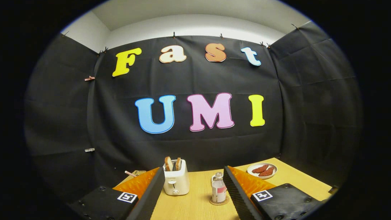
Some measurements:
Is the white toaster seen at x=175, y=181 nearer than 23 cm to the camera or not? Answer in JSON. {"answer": false}
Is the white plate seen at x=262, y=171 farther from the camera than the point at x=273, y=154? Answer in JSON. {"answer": false}
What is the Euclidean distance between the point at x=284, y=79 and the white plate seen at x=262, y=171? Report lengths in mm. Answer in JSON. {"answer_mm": 1066}
